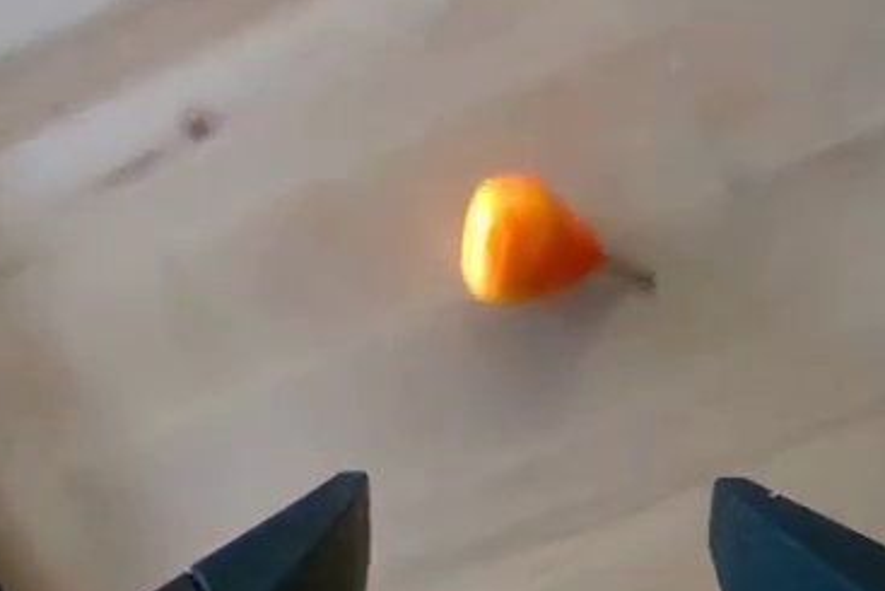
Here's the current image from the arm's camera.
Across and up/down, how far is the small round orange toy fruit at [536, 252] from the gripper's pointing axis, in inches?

right: 0.2 inches, up: 0.9 inches

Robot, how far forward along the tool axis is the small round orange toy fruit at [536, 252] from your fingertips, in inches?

3.3 inches

